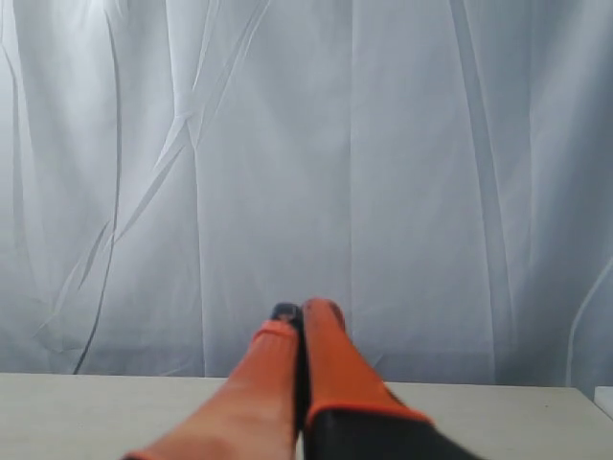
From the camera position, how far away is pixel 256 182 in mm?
753

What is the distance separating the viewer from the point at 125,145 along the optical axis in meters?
0.759

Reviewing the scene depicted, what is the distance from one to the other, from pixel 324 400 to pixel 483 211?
71.8 cm

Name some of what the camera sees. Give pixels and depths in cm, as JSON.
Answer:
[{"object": "white curtain", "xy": [431, 143], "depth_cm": 72.9}]

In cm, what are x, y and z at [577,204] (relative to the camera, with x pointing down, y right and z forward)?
(-0.8, 41.5, 72.7)

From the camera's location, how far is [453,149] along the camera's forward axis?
2.390 feet

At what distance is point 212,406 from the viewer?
7.2cm

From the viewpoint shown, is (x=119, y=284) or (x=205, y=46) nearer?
(x=205, y=46)

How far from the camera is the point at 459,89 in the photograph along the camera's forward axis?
71.5 cm

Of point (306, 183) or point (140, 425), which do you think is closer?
point (140, 425)

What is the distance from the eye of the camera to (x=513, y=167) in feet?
2.383

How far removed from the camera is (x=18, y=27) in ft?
2.435

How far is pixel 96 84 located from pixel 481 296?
69.3 cm

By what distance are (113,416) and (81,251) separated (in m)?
0.295

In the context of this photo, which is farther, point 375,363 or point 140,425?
point 375,363

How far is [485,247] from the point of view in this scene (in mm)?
743

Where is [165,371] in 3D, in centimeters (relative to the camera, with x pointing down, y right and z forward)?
(27.2, -23.5, 80.0)

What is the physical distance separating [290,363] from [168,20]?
74.3 cm
